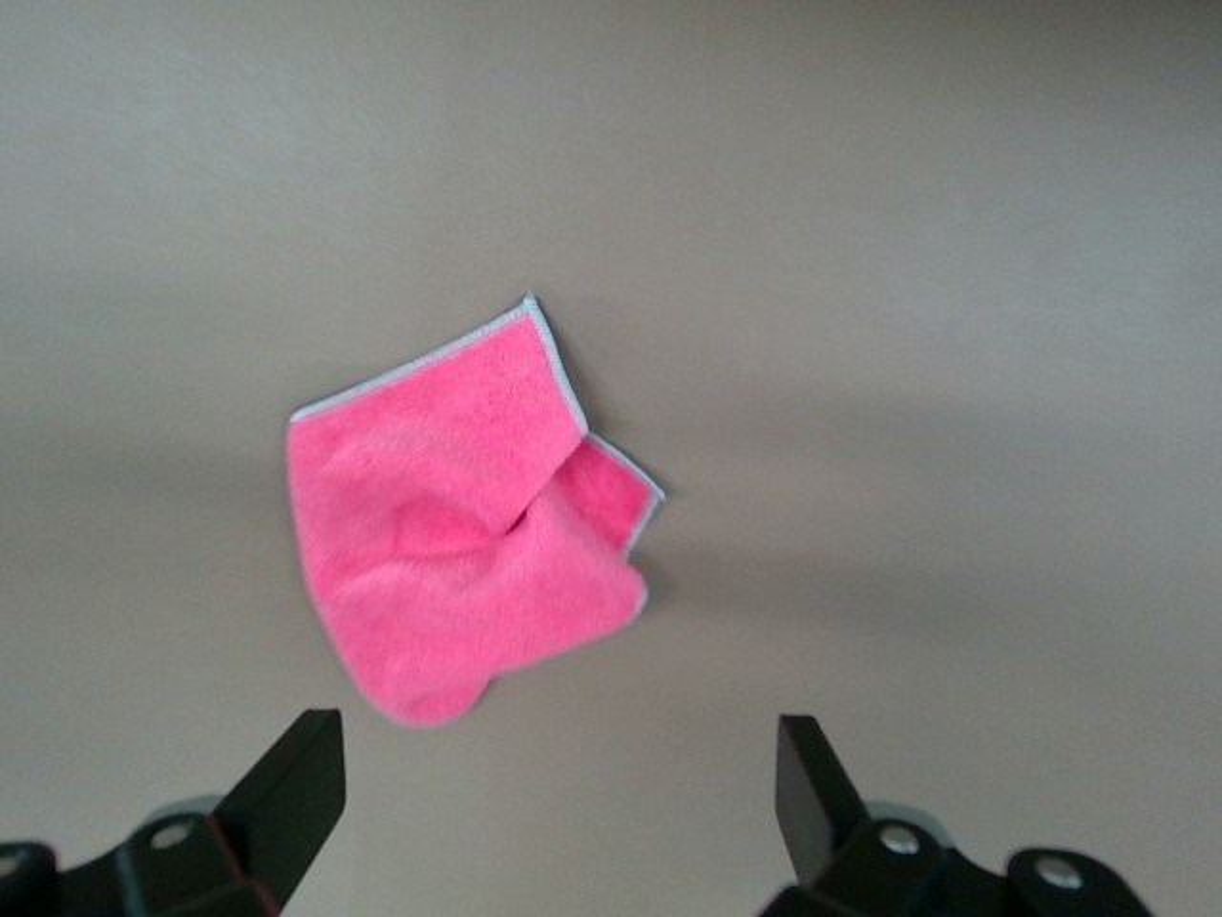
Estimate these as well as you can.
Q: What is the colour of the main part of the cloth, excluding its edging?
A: Bright pink
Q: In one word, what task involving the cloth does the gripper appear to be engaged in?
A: Folding
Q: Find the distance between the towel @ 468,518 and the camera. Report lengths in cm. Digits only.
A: 38.8
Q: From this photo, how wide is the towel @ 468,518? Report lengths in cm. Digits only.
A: 17.7
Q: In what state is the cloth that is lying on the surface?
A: The cloth is loosely and unevenly folded.
